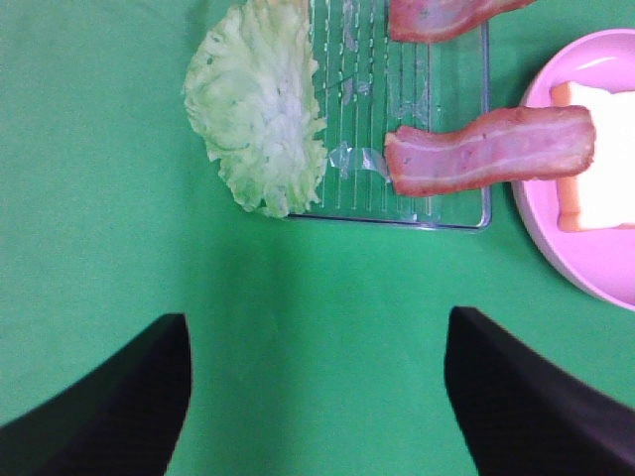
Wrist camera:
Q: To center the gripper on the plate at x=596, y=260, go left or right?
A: right
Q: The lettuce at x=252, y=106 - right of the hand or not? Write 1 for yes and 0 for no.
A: 0
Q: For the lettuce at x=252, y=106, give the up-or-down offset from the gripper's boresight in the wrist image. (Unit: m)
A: 0.035 meters up
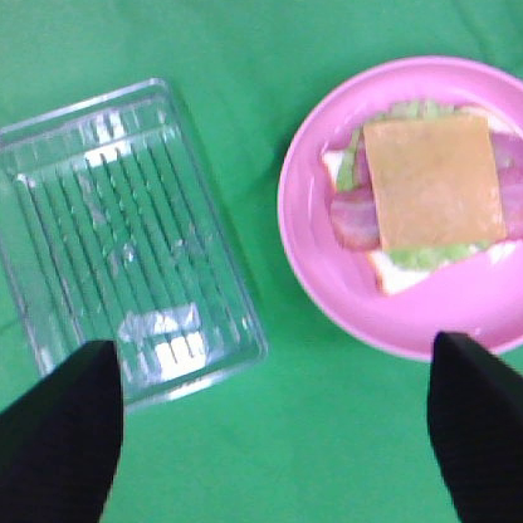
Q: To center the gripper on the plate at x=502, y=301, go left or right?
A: right
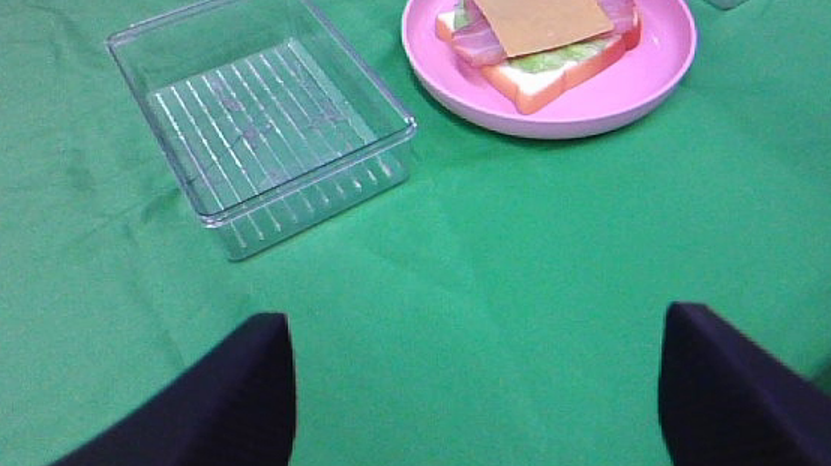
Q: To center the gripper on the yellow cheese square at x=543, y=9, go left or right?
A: right
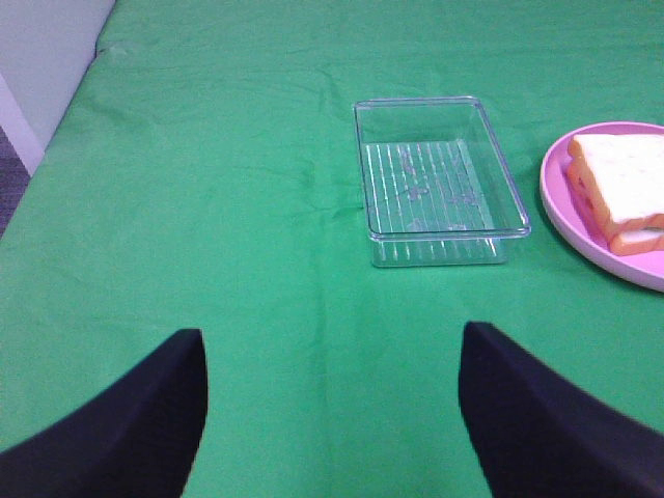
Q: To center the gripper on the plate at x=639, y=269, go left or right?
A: right
